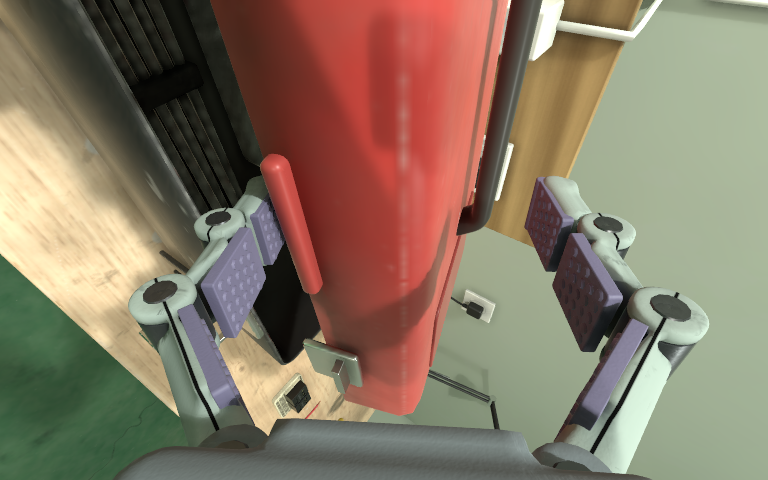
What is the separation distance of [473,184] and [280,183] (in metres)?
0.224

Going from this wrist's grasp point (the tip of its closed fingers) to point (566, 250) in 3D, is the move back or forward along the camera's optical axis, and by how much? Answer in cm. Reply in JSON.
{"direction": "back", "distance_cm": 3.0}

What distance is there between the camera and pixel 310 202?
0.414 ft

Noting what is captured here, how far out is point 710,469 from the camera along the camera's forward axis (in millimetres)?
838

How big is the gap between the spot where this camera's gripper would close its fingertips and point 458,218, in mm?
103

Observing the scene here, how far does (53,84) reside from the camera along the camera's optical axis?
196 millimetres

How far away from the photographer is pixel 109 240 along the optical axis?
269 millimetres

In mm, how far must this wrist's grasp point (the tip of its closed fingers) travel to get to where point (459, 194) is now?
72

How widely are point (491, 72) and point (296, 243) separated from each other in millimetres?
169

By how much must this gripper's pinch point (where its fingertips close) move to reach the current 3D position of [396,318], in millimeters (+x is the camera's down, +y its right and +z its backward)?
(47, -3, -28)

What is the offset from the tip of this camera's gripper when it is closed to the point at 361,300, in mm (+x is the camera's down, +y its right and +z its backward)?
(39, -19, -25)

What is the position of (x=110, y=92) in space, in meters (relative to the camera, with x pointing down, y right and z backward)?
(-0.056, -0.103, -0.139)

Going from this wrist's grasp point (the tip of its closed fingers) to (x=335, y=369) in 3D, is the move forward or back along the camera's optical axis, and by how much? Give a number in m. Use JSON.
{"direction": "forward", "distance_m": 0.064}

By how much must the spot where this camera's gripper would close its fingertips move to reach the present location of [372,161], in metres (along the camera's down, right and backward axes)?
(-0.011, -0.012, 0.034)

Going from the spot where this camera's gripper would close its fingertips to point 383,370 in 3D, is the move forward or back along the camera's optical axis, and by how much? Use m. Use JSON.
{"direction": "forward", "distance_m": 0.076}

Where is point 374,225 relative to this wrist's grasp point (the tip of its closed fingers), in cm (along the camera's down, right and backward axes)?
(0.7, -1.2, 1.4)

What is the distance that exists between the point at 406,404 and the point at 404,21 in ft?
0.776

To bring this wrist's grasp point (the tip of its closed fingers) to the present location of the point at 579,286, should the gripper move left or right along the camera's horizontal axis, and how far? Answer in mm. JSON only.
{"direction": "right", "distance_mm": 44}

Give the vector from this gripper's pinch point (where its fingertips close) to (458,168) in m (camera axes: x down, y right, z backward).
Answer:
(-0.021, 0.025, -0.028)

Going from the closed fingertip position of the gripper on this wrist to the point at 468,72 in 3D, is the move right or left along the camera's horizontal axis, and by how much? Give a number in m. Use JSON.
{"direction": "right", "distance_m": 0.021}
